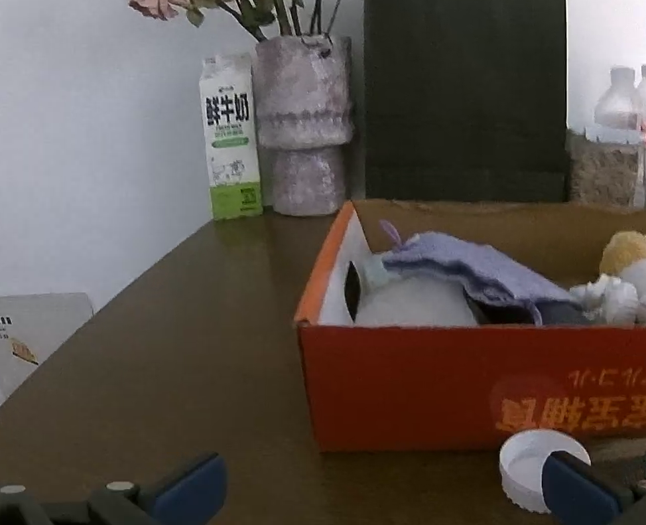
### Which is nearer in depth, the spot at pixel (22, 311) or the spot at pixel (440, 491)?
the spot at pixel (440, 491)

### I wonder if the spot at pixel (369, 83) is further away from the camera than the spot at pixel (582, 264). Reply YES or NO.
YES

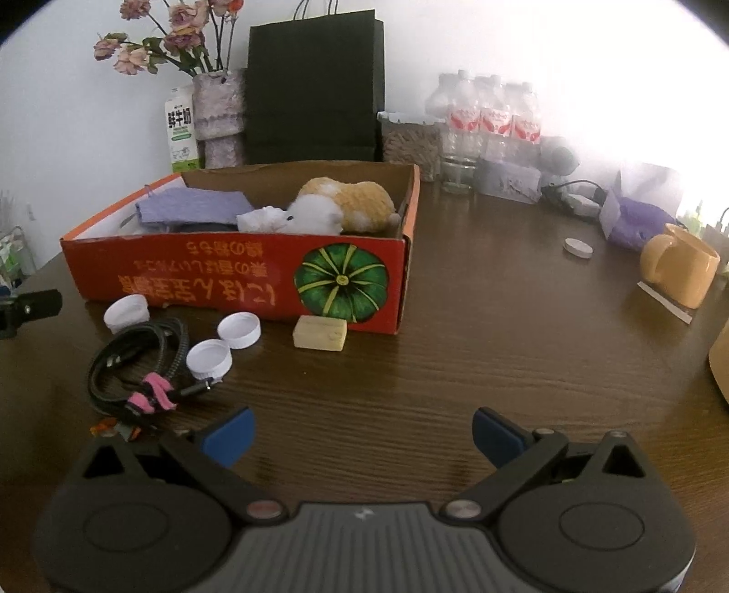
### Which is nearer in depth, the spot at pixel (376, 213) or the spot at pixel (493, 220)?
the spot at pixel (376, 213)

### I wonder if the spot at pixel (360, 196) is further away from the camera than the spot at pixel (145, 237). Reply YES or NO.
YES

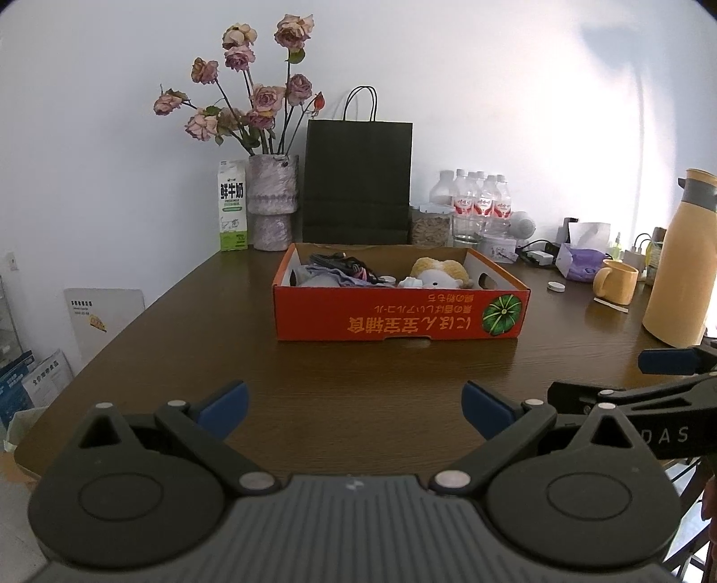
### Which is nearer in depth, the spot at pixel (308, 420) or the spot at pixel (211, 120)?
the spot at pixel (308, 420)

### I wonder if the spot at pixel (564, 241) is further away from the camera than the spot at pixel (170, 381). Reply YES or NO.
YES

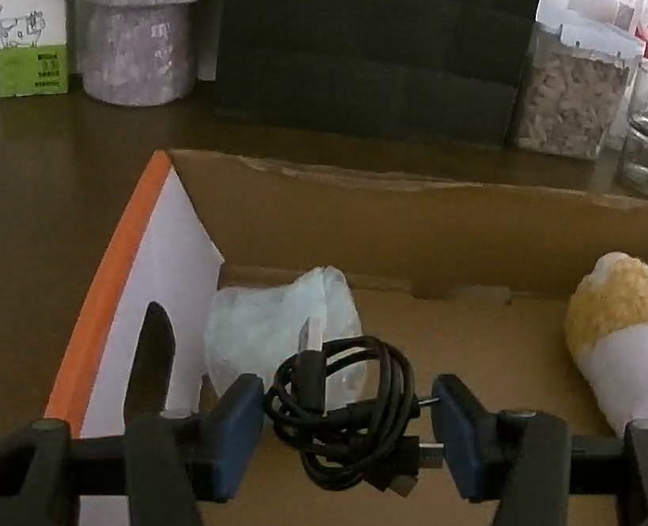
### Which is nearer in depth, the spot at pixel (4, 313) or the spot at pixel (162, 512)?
the spot at pixel (162, 512)

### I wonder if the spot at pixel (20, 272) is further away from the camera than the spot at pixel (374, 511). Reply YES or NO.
YES

